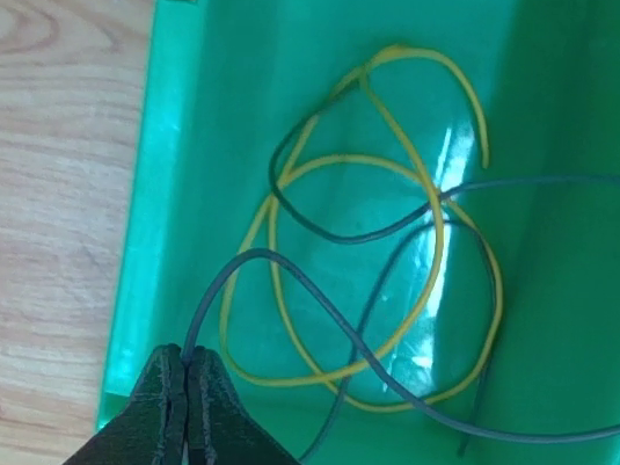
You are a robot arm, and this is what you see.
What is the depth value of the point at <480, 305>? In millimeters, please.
Estimated at 242 millimeters.
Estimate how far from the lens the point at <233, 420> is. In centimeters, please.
The camera is 10.2 centimeters from the point at <233, 420>.
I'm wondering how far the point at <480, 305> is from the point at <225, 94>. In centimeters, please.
Estimated: 10.3 centimeters.
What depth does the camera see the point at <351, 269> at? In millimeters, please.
It's roughly 236 millimeters from the lens.
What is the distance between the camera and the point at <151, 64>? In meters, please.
Roughly 0.144 meters.
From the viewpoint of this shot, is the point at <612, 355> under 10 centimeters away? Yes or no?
No
